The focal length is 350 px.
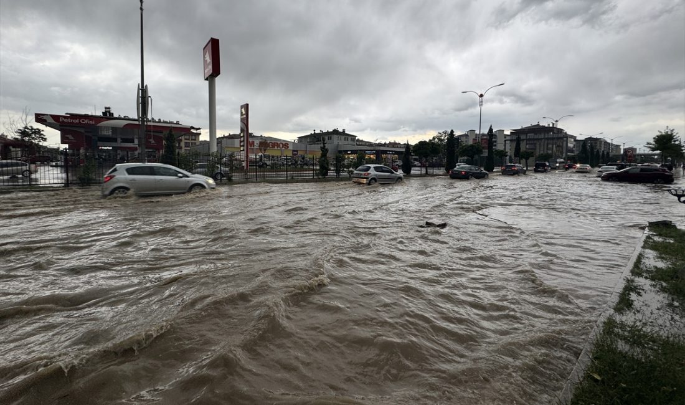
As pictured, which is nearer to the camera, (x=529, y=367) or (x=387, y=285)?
(x=529, y=367)

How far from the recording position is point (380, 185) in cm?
2328

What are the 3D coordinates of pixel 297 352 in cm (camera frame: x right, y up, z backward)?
(-41, -139, -325)

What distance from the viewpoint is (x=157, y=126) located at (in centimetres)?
4659

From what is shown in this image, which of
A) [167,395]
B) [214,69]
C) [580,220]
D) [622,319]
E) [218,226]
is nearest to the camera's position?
[167,395]

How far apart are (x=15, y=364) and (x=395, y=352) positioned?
10.6ft

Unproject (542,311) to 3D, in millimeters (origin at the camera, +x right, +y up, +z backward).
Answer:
(2429, -1318, -4266)

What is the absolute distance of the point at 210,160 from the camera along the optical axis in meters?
23.6

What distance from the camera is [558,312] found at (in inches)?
166

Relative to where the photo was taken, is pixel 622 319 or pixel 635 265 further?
pixel 635 265

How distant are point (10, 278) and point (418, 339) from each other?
5569 millimetres

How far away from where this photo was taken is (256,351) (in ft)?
10.6

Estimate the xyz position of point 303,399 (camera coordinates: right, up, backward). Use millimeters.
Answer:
(-287, -1449, -2594)

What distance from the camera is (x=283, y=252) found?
21.2 feet

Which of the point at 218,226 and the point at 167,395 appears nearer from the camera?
the point at 167,395

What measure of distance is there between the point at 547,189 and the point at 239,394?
2498cm

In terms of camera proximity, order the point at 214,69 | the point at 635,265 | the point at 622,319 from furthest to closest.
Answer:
the point at 214,69 → the point at 635,265 → the point at 622,319

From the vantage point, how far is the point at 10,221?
895 centimetres

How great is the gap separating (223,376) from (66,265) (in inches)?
173

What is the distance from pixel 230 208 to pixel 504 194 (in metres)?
14.9

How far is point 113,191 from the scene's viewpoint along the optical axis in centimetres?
1277

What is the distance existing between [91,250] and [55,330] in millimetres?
3446

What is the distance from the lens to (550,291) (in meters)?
4.88
